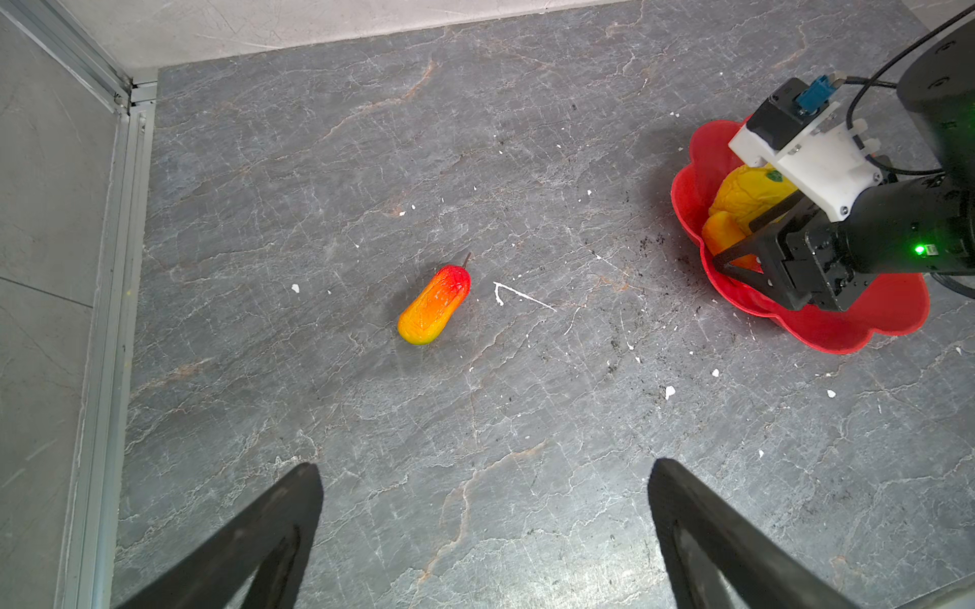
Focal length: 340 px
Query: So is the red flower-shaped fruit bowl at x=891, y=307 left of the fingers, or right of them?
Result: right
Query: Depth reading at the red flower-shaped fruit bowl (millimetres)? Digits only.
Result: 318
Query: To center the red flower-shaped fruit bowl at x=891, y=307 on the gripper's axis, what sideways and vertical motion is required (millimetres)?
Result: right: 380 and down: 68
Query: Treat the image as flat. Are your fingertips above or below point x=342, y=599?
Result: above
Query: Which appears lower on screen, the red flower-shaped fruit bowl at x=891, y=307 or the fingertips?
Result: the fingertips
